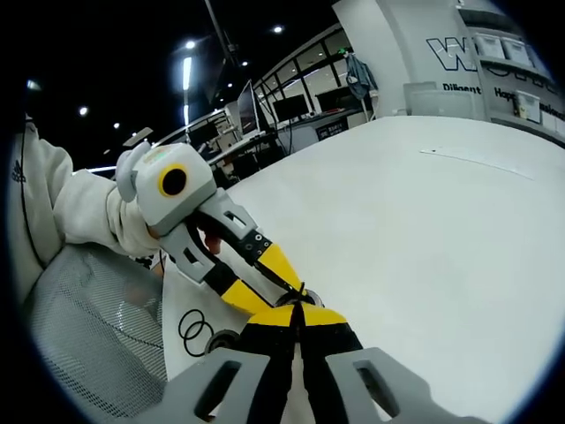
Let me know the depth of the point at (369, 138). (Unit: centimetres) Tell me briefly. Maybe 54.6 cm.
I need to know if the point at (408, 243) is closer than 9 cm to the camera. no
For this image, determine the depth of the point at (338, 93). (Unit: centimetres) Tell me briefly. Around 270.6 cm.
What depth would a depth sensor at the camera report for the point at (361, 114) in centimetres? Answer in a sentence. The camera is 214.2 cm from the point at (361, 114).
